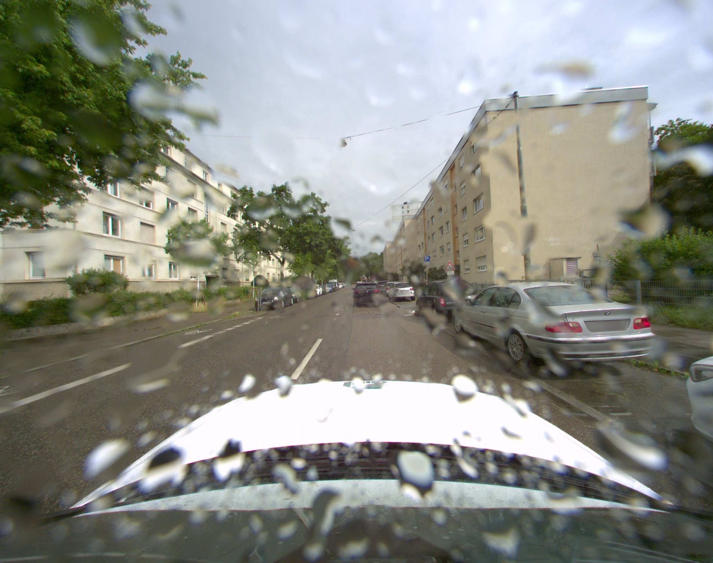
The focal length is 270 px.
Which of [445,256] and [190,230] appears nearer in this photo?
[190,230]

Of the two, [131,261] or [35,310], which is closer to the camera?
[35,310]

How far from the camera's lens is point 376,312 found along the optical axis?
1332 centimetres

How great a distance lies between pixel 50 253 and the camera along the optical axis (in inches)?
643

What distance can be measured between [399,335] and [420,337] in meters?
0.62

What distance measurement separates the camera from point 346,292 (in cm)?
1592

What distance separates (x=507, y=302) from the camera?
5.53 metres

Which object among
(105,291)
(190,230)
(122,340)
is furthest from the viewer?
(190,230)

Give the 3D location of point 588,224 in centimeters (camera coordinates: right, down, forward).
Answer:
(1818, -440, 2140)

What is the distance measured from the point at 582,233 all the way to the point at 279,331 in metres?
24.7

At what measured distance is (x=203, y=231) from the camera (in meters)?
17.0

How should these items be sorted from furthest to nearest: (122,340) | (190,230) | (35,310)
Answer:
1. (190,230)
2. (35,310)
3. (122,340)

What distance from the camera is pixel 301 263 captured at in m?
43.4

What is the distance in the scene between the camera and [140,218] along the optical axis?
22.0 metres

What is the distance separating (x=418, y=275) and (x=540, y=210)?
25328 mm

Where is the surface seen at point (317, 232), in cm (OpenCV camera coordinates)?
(-468, -494, 2845)

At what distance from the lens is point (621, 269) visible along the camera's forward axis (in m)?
9.97

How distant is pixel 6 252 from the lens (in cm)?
1640

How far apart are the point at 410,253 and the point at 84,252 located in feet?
168

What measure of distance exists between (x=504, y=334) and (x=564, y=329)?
4.07ft

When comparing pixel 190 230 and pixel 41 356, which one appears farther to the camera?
pixel 190 230

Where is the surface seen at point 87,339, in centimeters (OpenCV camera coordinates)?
(-883, 188, 860)

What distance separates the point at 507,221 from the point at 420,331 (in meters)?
18.4
